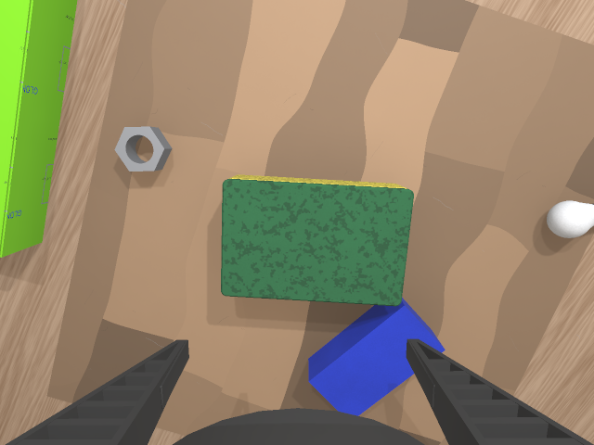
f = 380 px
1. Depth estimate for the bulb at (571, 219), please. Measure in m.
about 0.218 metres
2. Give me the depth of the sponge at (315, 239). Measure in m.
about 0.209 metres
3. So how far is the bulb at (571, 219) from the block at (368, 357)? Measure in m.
about 0.143 metres
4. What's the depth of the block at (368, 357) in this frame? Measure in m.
about 0.232 metres
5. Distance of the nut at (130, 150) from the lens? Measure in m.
about 0.228 metres
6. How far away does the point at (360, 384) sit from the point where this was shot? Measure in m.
about 0.236 metres
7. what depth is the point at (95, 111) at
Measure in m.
about 0.233 metres
